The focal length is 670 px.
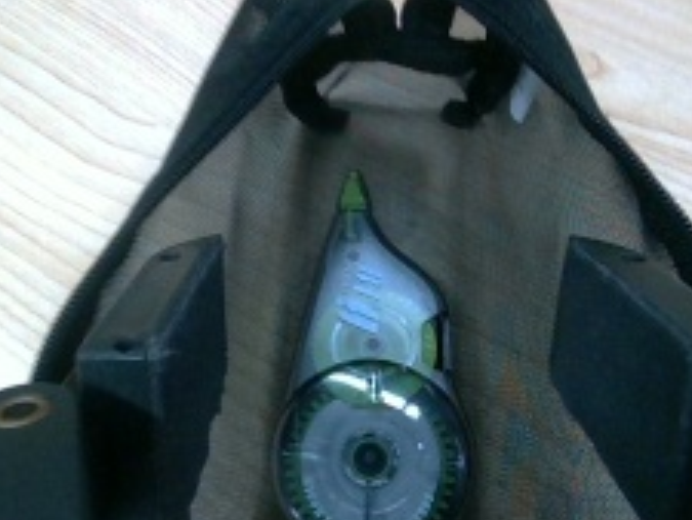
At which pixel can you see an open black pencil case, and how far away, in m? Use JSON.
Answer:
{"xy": [290, 180], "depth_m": 0.201}

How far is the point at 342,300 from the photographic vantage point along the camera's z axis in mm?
172

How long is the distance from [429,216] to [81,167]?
4.23 inches

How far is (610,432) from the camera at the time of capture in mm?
87

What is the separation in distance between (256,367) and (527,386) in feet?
0.23

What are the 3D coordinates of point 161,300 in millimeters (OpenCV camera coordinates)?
(-23, 5, 83)

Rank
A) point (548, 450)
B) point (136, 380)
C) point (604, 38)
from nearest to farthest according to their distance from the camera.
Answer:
1. point (136, 380)
2. point (548, 450)
3. point (604, 38)

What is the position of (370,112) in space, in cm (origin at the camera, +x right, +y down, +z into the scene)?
(0.7, -4.6, 20.8)

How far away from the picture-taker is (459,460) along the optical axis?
0.501 feet

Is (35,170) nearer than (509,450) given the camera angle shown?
No

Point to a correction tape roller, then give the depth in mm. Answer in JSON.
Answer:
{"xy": [370, 410], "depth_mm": 156}

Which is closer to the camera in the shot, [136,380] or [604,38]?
[136,380]

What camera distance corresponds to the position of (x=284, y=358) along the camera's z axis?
18.1 centimetres

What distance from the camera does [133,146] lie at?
0.21 meters

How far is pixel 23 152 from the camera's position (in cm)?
20.7

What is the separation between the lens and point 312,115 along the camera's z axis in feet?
0.67

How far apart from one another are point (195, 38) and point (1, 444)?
0.18m

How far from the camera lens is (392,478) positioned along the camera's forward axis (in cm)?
15.3

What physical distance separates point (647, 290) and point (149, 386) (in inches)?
2.37
